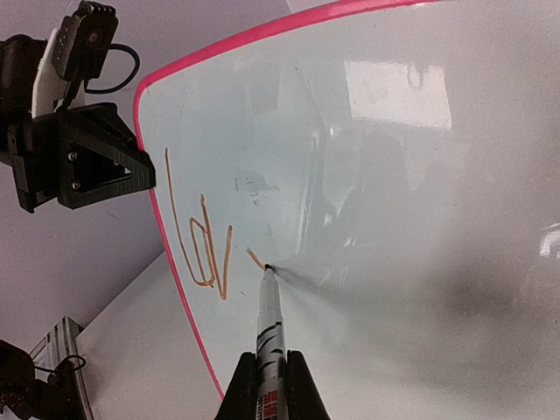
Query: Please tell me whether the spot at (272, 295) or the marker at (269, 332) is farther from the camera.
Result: The spot at (272, 295).
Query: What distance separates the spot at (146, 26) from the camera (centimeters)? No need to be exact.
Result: 40 centimeters.
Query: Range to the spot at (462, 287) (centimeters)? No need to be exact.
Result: 9 centimeters.
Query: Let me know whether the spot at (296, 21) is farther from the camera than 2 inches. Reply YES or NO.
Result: YES.
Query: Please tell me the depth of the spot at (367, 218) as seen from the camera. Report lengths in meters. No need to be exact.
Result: 0.10 meters.
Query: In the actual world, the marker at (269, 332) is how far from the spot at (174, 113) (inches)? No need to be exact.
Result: 4 inches.
